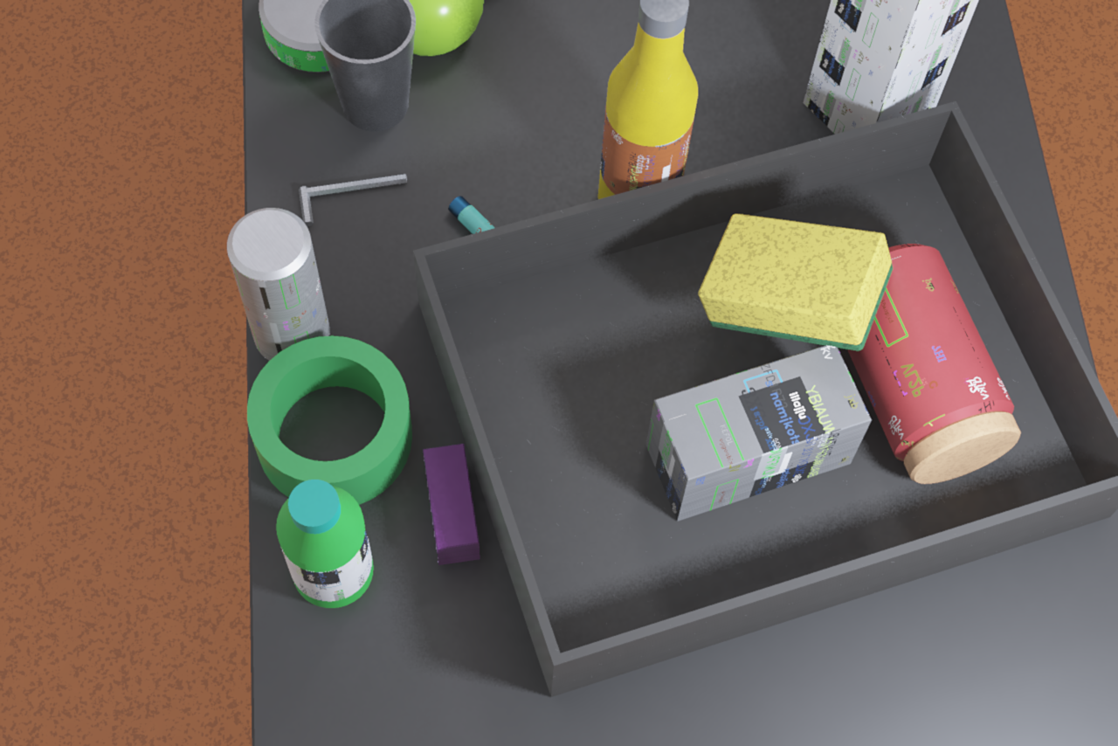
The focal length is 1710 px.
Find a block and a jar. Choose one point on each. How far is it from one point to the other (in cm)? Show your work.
Block: pixel (452, 504), depth ~ 111.9 cm
Jar: pixel (933, 374), depth ~ 111.0 cm
Difference across the image ~ 32.4 cm
Depth difference = 111.9 - 111.0 = 0.9 cm
Total distance = sqrt(difference across the image**2 + depth difference**2) = sqrt(32.4**2 + 0.9**2) = 32.4 cm
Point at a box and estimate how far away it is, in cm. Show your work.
Position in the image: (755, 431)
Edges: (654, 464), (860, 395)
Span in pixels = sqrt((860 - 654)**2 + (464 - 395)**2) = 217 px
Actual span ~ 14.3 cm
Depth = focal length * actual span / span in pixels = 1710 * 14.3 / 217 = 112.7 cm
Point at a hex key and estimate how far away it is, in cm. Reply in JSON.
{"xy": [341, 188], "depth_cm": 124.9}
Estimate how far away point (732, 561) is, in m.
1.138
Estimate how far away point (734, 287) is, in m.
1.123
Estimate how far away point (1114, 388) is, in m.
2.171
